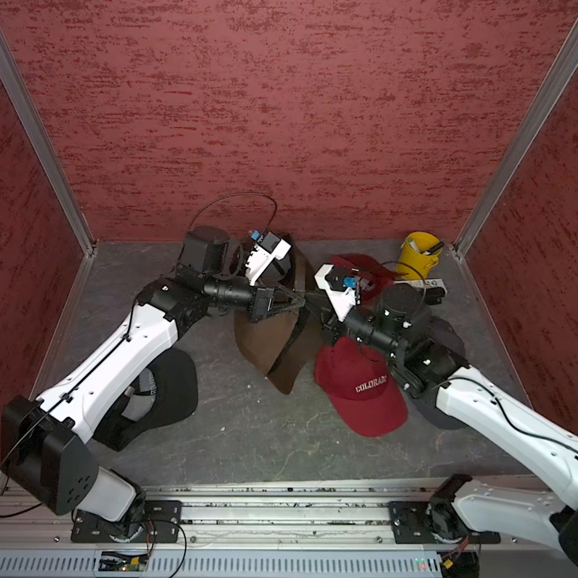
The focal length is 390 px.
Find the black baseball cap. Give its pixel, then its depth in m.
(165, 391), 0.901 m
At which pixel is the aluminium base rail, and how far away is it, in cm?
(340, 523), 76.7 cm
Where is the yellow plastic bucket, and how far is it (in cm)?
(419, 251), 110.8 cm
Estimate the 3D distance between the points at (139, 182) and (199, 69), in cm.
36.0
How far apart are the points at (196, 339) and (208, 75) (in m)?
0.628
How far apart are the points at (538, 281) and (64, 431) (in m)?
1.038
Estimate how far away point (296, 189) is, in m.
1.097
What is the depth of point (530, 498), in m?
0.536
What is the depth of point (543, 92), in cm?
88.3
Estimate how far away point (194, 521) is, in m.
0.769
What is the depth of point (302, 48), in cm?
81.8
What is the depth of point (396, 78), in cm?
86.8
